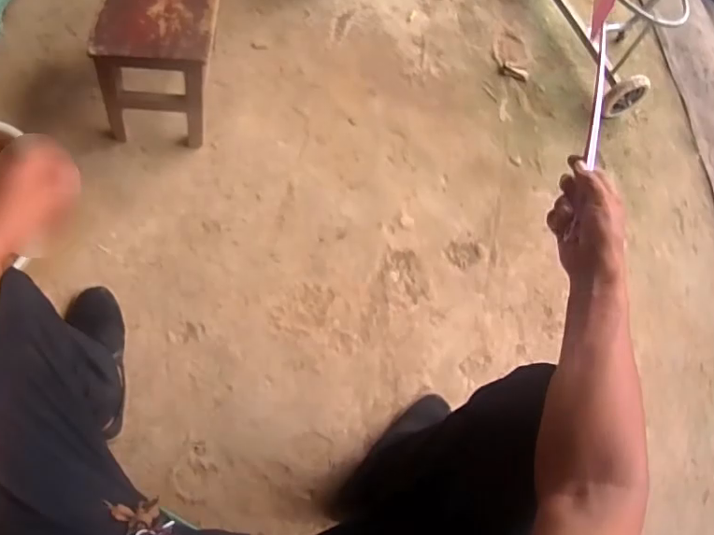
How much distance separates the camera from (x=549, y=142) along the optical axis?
4.279 feet

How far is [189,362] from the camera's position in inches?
36.70

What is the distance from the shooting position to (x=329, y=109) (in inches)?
45.71

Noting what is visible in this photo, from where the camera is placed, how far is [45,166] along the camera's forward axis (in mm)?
467

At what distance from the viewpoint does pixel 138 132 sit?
3.386ft

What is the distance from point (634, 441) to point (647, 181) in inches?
42.19

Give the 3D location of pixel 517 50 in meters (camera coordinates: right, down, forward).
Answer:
(0.421, -0.529, 1.346)

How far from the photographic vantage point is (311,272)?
1.04 metres

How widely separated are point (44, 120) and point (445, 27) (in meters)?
0.96

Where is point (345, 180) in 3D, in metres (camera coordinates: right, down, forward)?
(-0.023, -0.169, 1.118)

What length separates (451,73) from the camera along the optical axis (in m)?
1.27

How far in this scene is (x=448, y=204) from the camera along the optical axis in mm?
1158

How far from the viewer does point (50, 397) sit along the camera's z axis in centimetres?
44.1

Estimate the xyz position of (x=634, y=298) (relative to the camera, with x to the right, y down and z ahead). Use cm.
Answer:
(63.7, 9.5, 121.7)
